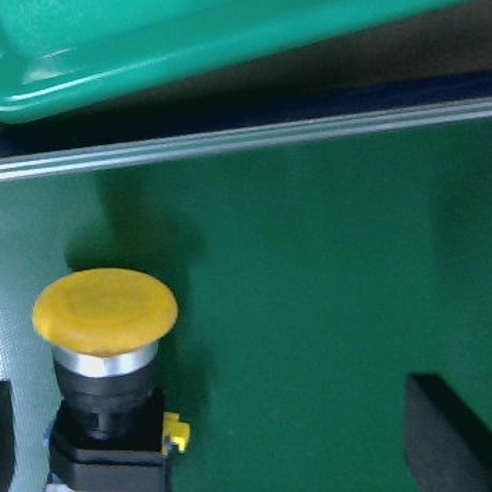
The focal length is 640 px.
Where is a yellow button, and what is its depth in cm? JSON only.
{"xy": [103, 312], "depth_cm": 17.2}
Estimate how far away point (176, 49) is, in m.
0.22
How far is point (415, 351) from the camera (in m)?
0.19
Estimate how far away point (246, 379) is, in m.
0.20
